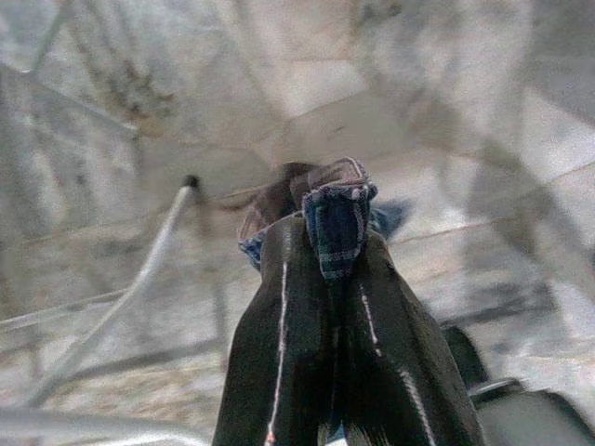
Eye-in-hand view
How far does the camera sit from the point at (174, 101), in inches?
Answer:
29.4 in
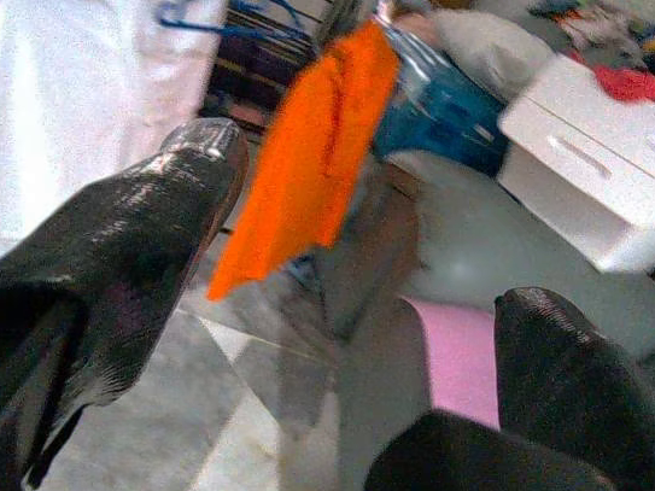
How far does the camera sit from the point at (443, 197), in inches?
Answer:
33.7 in
